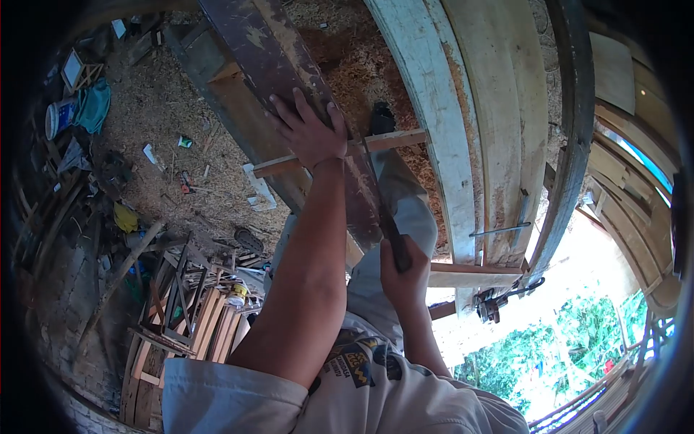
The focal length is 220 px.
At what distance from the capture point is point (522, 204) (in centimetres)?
54.7

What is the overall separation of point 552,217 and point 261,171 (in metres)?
1.057

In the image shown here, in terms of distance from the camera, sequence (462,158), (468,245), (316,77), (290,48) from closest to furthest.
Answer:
(290,48)
(316,77)
(462,158)
(468,245)

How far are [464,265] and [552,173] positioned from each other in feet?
1.947

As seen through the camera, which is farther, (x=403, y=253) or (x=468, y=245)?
(x=468, y=245)

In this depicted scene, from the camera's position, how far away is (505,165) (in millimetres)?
484

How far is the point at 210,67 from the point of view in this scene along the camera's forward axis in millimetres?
320

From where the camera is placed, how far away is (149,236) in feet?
4.279

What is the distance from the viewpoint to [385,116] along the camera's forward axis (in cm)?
80.1

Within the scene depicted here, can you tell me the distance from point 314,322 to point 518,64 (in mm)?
624

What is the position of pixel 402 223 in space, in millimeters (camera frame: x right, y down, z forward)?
(135, -1, 568)

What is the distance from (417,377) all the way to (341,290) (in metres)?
0.142

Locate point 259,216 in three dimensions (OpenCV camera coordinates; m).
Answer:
(-0.603, -0.047, 1.392)

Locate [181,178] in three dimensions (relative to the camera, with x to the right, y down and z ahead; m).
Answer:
(-1.115, -0.301, 1.135)

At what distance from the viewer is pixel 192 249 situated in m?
1.587

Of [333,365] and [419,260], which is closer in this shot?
[333,365]

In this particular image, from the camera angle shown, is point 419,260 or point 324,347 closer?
point 324,347

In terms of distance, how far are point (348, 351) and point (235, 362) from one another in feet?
0.448

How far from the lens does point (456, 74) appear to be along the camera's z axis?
1.126 ft

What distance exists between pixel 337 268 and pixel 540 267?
1.260m

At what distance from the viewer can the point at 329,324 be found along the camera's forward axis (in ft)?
0.672

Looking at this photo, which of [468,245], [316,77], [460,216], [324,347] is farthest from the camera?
[468,245]

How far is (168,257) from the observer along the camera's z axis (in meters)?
1.532
